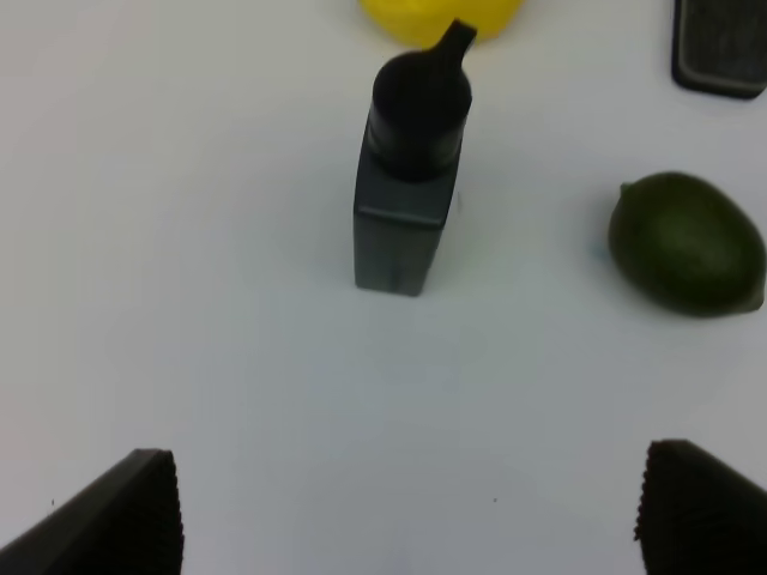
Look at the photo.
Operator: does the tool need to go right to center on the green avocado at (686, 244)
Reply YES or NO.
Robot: YES
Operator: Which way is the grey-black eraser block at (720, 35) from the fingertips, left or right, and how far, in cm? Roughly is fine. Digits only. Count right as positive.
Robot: 18
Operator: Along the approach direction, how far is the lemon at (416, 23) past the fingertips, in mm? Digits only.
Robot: 298
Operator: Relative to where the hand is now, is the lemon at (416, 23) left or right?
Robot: right
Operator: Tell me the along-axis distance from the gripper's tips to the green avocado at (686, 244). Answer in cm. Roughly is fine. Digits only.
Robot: 20
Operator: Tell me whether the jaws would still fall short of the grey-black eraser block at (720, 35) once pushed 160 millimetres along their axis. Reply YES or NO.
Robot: YES
